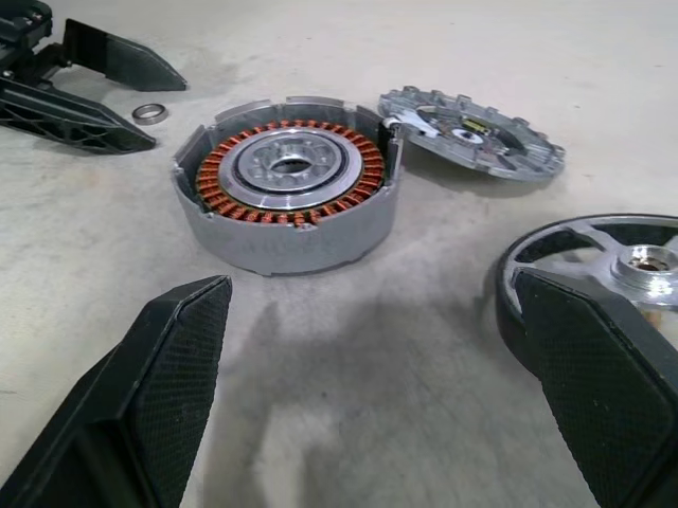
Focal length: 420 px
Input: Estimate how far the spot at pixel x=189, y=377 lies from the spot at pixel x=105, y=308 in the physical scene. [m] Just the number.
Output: 0.098
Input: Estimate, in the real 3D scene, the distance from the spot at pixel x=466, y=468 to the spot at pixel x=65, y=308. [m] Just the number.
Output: 0.148
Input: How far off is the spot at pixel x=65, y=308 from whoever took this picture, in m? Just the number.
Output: 0.154
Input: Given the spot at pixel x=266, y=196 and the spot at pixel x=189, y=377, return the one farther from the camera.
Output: spot at pixel x=266, y=196
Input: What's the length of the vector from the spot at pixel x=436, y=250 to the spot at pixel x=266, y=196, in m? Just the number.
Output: 0.072
